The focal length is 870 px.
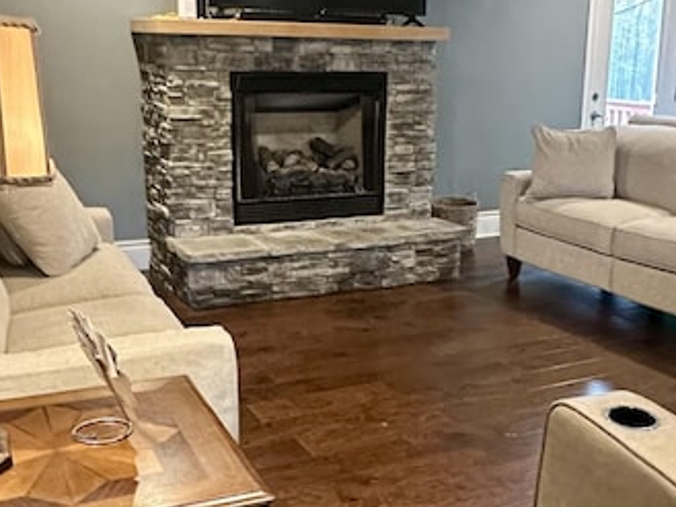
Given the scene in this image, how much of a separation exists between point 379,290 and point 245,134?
3.84 ft

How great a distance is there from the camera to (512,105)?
243 inches

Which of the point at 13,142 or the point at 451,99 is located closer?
the point at 13,142

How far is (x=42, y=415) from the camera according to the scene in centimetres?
168

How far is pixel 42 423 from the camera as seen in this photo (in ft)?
5.40

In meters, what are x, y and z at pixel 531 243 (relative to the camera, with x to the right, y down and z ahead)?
(1.07, -0.06, 4.80)

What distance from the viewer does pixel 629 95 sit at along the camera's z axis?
6.67 meters

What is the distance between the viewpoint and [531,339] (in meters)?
4.01

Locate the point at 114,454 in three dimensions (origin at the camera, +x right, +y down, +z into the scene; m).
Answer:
(-0.39, 0.35, 1.53)

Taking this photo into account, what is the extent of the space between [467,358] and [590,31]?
139 inches

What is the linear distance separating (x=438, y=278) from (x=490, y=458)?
2.25 metres

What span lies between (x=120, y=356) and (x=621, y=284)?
2.93 metres

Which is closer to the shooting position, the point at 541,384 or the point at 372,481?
the point at 372,481

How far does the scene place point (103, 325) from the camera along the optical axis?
8.83 ft

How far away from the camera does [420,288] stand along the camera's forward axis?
486 cm

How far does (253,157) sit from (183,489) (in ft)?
12.5

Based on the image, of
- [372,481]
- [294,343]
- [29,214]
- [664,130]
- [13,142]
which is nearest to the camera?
[13,142]

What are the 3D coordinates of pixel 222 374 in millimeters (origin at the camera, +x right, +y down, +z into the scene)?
(-272, 290, 2095)

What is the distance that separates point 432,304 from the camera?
4549 millimetres

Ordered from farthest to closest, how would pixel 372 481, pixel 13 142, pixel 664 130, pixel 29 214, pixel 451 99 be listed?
pixel 451 99 → pixel 664 130 → pixel 29 214 → pixel 372 481 → pixel 13 142

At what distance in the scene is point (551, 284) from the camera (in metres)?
4.97

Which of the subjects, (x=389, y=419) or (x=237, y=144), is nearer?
(x=389, y=419)

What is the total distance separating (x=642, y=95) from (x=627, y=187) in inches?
87.4
